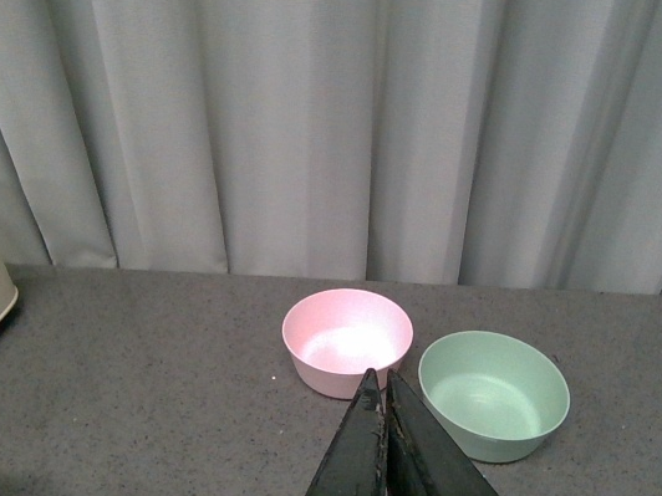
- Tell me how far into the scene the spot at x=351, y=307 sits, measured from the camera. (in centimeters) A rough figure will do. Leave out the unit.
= 51
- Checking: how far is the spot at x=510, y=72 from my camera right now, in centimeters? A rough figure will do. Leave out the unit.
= 51
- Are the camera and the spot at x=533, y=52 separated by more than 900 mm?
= no
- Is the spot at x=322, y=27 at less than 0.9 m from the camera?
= yes
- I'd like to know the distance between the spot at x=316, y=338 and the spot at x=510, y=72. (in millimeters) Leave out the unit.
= 335
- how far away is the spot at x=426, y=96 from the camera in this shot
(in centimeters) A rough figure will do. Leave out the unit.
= 50
